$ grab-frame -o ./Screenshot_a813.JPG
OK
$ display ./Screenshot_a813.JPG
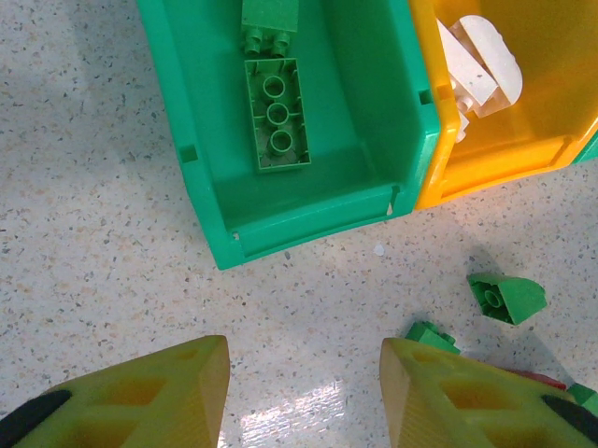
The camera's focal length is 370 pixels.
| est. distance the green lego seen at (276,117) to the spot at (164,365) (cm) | 17.1 |
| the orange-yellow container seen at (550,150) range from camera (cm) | 22.8 |
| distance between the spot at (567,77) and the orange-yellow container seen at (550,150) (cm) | 4.6 |
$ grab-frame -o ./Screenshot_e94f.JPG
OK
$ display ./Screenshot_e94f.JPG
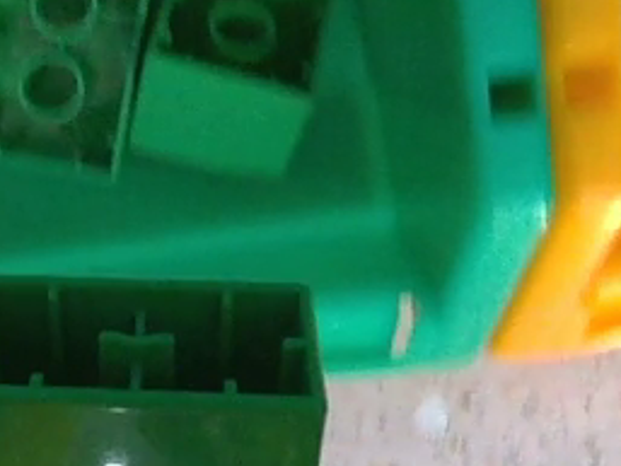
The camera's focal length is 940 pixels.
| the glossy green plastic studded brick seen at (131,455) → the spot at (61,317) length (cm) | 1.5 |
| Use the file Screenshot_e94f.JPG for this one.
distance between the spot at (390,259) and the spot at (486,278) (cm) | 4.2 |
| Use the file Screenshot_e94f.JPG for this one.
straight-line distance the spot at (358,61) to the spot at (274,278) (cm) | 4.9 |
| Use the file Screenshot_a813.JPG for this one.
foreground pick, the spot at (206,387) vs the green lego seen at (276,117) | spot at (206,387) |
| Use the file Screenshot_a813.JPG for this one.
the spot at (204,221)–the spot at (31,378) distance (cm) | 14.9 |
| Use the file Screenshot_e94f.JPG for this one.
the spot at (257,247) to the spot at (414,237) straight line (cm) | 3.8 |
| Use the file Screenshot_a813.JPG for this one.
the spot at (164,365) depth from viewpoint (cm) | 7.3 |
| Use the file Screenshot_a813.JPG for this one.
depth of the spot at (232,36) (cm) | 22.7 |
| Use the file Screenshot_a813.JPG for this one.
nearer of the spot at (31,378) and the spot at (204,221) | spot at (204,221) |
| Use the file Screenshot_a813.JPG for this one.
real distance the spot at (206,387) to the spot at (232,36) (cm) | 21.6 |
